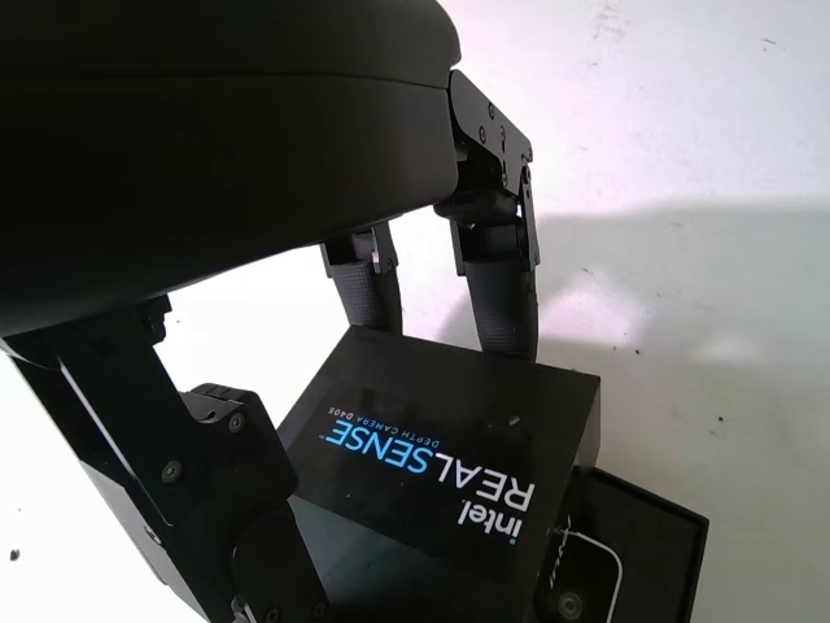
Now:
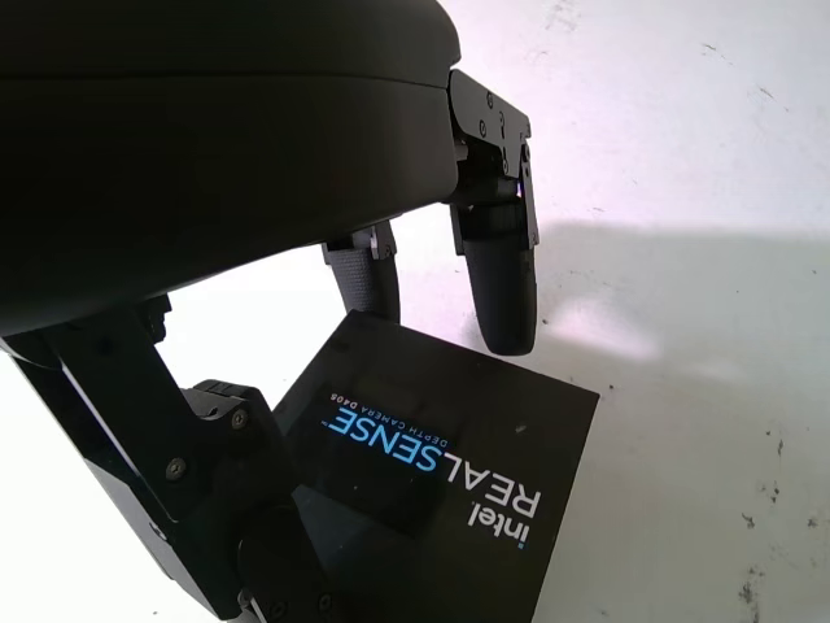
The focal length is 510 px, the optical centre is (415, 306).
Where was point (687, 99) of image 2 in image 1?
[753, 98]
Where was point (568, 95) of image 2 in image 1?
[626, 105]
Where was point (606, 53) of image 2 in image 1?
[660, 59]
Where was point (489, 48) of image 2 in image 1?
[536, 64]
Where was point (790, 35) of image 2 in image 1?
out of view
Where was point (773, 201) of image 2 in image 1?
out of view
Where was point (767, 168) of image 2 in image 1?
out of view
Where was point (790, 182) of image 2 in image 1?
out of view
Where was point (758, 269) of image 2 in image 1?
out of view
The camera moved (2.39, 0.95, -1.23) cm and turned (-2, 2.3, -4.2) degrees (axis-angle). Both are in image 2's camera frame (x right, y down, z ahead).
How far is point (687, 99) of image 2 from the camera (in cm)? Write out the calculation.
In image 1: (753, 98)
Lens distortion: small
With the camera's turn undone = (753, 98) rotated by (2, -2.3, 4.2) degrees = (743, 107)
Disparity in x = 743 − 687 = 56 px
Pixels from centre = 743 − 415 = 328 px
Depth = (focal length × move right − pixels from centre × move ahead) / disparity = (510 × 2.39 − 328 × (-1.23)) / 56 = (1218.9 − (-403.44)) / 56 = 1622.34 / 56 = 29.0 cm
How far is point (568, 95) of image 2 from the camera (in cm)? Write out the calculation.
In image 1: (626, 105)
Lens distortion: small
With the camera's turn undone = (626, 105) rotated by (2, -2.3, 4.2) degrees = (620, 103)
Disparity in x = 620 − 568 = 52 px
Pixels from centre = 620 − 415 = 205 px
Depth = (focal length × move right − pixels from centre × move ahead) / disparity = (510 × 2.39 − 205 × (-1.23)) / 52 = (1218.9 − (-252.15)) / 52 = 1471.05 / 52 = 28.3 cm
